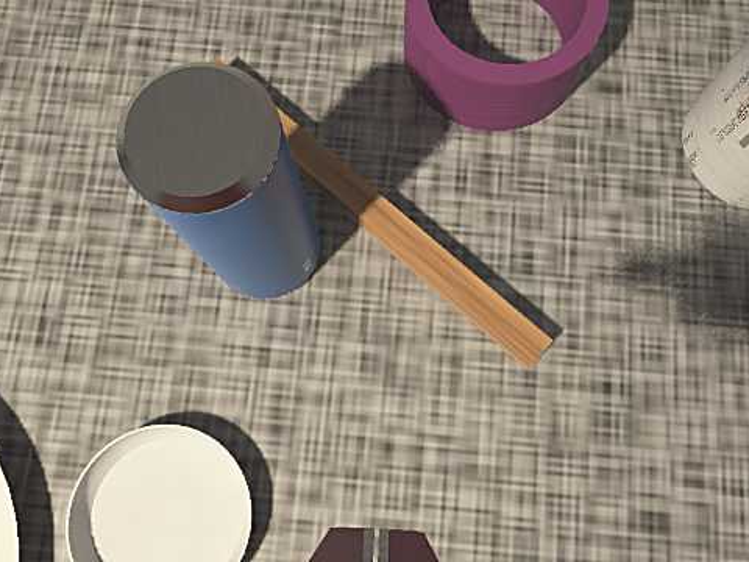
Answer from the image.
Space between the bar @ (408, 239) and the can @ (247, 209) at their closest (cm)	1.4
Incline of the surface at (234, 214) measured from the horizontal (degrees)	90
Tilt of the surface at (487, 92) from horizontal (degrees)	90
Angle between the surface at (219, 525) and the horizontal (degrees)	0
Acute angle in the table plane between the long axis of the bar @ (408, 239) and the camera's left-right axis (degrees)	42
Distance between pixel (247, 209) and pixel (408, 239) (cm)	12.0
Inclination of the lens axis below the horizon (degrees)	76
